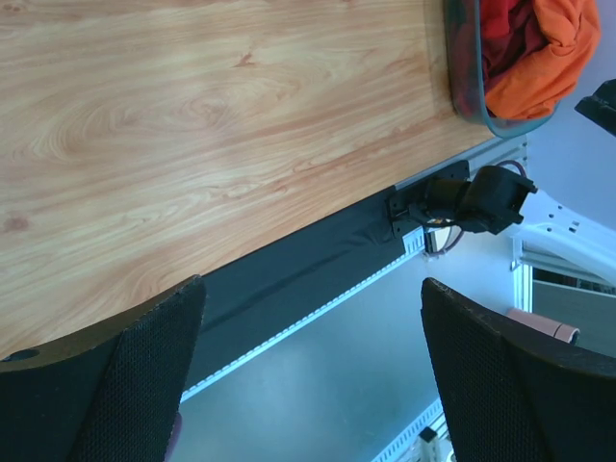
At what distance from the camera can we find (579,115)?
671 millimetres

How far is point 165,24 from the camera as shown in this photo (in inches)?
13.62

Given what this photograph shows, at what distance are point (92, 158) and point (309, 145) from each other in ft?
0.779

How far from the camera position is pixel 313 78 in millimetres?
450

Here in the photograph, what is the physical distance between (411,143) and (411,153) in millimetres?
15

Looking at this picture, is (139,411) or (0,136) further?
(0,136)

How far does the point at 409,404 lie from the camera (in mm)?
702

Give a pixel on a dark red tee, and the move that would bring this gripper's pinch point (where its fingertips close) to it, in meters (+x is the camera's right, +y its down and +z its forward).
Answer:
[504, 40], offset (0.258, -0.281, 0.352)

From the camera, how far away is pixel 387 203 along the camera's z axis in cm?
56.1

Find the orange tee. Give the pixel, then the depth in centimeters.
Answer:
(550, 53), 50.8 centimeters

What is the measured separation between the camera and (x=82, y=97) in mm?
320

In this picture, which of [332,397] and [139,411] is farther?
[332,397]

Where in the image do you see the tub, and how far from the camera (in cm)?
(463,72), 55.2 cm

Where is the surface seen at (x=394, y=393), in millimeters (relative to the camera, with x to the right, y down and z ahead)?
(141, 284, 665)

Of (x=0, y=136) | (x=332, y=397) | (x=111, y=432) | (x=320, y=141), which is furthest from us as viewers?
(x=332, y=397)

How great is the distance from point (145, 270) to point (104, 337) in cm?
32.1

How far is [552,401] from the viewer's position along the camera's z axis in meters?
0.066

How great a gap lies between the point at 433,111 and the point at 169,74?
0.402 metres

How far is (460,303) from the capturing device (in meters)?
0.112

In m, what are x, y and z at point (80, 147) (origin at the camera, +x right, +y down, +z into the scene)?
(-0.206, -0.076, 0.327)
